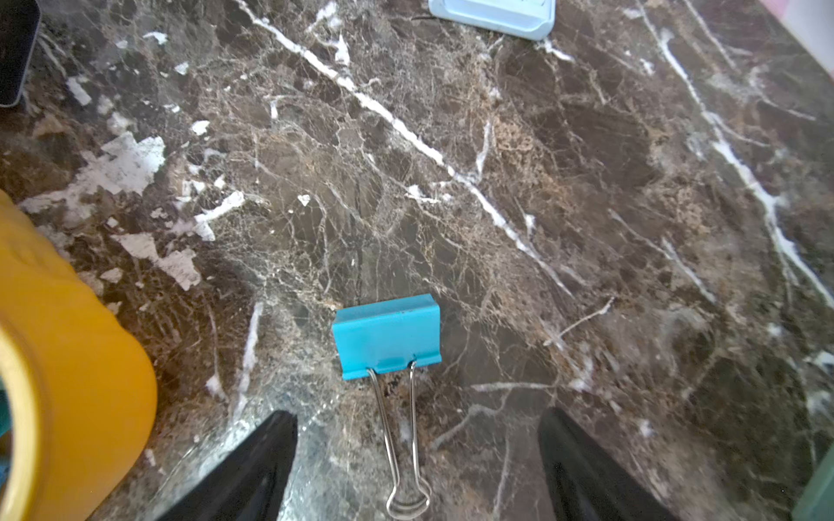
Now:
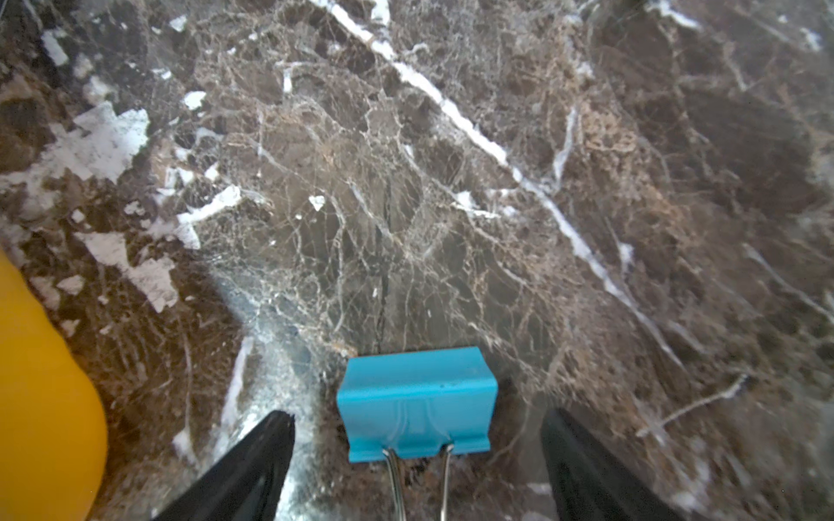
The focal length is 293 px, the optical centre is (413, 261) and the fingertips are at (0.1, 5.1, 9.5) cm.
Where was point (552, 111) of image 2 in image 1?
[473, 124]
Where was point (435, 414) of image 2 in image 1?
[402, 338]
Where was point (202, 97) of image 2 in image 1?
[206, 124]
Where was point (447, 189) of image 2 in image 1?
[401, 184]
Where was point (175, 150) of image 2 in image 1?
[188, 167]
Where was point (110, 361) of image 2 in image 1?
[150, 330]
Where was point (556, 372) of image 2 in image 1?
[486, 307]
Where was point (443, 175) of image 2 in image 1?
[397, 174]
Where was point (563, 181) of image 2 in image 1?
[483, 173]
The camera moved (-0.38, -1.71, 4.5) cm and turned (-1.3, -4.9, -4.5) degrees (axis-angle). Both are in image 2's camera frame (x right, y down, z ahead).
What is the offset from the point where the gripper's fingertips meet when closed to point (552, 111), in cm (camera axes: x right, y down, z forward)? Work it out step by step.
In image 1: (473, 124)
Lens distortion: small
Without the rotation = (473, 124) rotated by (1.3, 4.9, 4.5) degrees = (512, 119)
Shift in x = 512 - 552 = -40 px
Pixels from centre = 512 - 413 = 99 px
Depth = (focal length · move right - pixels from centre · move ahead) / shift = (293 · (-0.38) - 99 · 4.5) / (-40) = (-111.34 - 445.5) / (-40) = -556.84 / (-40) = 13.9 cm
Right of the camera ≈ 6.6 cm
Down from the camera ≈ -6.6 cm
Offset = (right, down, depth) - fingertips = (6.6, -6.6, 13.9) - (0.1, 5.1, 9.5) = (6.5, -11.7, 4.4) cm
Would closing now pinch that exact spot? no
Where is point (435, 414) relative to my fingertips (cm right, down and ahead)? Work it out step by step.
In image 1: (402, 338)
Lens distortion: small
Without the rotation = (402, 338) rotated by (1.3, 4.9, 4.5) degrees = (421, 331)
Shift in y = 331 - 414 = -83 px
Pixels from centre = 331 - 261 = 70 px
Depth = (focal length · move down - pixels from centre · move ahead) / shift = (293 · (-1.71) - 70 · 4.5) / (-83) = (-501.03 - 315) / (-83) = -816.03 / (-83) = 9.8 cm
Right of the camera ≈ 0.8 cm
Down from the camera ≈ 4.8 cm
Offset = (right, down, depth) - fingertips = (0.8, 4.8, 9.8) - (0.1, 5.1, 9.5) = (0.7, -0.3, 0.3) cm
Would closing now pinch that exact spot? yes
